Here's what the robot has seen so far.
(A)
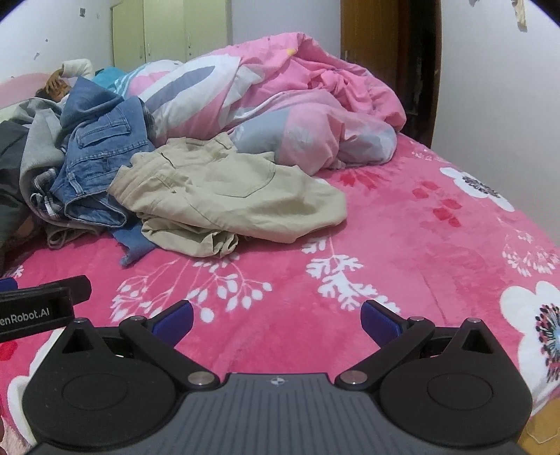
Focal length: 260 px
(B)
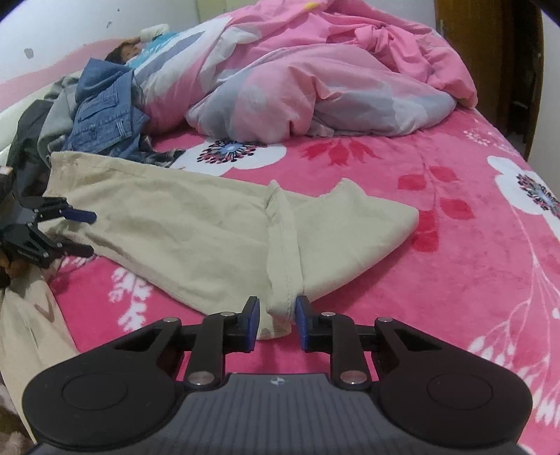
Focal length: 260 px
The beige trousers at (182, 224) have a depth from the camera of 275 millimetres.
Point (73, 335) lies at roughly 191 millimetres from the camera.
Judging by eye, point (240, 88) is 429 millimetres from the camera.
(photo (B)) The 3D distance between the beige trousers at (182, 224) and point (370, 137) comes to 377 millimetres.
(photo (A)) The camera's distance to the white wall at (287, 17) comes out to 1804 millimetres.
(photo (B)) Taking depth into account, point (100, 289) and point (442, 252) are 367 millimetres apart.
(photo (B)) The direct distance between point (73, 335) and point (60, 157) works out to 511 millimetres.
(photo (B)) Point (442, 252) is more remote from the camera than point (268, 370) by 62 millimetres.
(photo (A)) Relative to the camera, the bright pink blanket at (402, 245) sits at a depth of 373 millimetres.
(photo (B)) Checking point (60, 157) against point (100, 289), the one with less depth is point (100, 289).
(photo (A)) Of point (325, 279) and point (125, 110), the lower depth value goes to point (325, 279).
